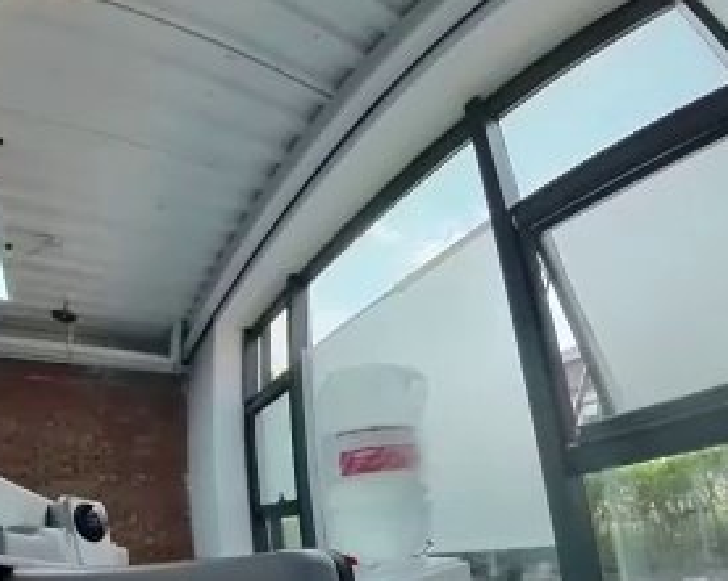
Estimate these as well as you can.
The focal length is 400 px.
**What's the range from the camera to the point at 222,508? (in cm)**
about 271.1cm

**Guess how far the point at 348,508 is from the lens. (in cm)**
about 78.1cm

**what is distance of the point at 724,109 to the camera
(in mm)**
about 844mm

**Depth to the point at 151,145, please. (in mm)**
about 2241mm

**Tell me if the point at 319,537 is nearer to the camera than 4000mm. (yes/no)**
yes

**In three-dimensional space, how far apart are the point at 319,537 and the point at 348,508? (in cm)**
about 154.4cm

